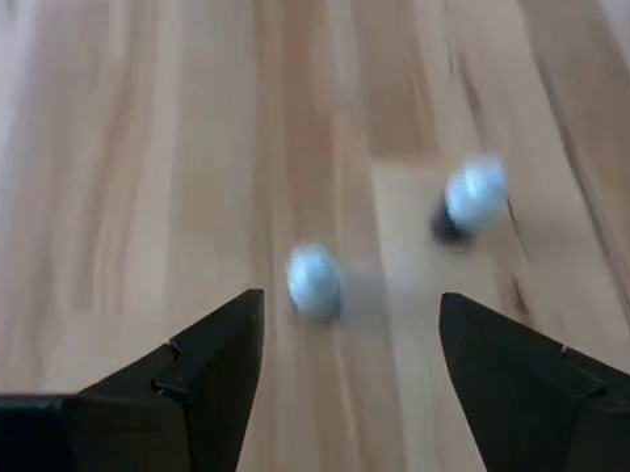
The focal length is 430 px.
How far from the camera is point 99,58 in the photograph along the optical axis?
8.26 inches

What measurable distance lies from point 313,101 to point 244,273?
8.7cm

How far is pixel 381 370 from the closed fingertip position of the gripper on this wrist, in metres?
0.058

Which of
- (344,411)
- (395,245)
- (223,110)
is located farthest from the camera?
(223,110)

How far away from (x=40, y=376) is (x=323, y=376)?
106 millimetres

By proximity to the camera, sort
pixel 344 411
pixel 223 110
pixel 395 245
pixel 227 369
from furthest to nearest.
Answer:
pixel 223 110, pixel 395 245, pixel 344 411, pixel 227 369

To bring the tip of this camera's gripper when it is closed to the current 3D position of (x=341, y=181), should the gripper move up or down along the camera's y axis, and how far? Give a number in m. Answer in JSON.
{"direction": "up", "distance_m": 0.044}

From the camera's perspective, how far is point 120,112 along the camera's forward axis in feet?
0.651

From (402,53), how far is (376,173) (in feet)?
0.225

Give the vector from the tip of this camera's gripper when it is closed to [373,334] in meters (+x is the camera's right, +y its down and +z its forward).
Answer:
(0.010, 0.018, 0.052)

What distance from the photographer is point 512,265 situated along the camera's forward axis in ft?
0.555

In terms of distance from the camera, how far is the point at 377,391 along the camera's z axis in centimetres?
15.4

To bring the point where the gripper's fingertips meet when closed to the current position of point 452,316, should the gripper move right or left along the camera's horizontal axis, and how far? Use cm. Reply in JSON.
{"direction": "right", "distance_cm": 2.0}

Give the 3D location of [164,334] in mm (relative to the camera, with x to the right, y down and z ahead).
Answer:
(-57, 38, 163)

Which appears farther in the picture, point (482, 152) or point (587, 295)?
point (482, 152)

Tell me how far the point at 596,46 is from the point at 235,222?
0.196 meters

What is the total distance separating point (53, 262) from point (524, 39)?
9.44 inches

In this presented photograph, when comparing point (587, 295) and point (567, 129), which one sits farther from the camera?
point (567, 129)

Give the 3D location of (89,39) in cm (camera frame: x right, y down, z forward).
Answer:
(-11.3, -9.8, 21.4)

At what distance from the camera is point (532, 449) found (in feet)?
0.227

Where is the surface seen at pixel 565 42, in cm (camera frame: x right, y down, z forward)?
(12.4, -9.6, 20.8)

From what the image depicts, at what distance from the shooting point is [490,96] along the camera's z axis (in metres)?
0.197

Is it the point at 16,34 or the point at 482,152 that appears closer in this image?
the point at 482,152

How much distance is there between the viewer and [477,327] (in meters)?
0.087

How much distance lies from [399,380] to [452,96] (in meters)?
0.131

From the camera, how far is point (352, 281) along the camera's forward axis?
169 millimetres

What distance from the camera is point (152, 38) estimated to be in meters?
0.214
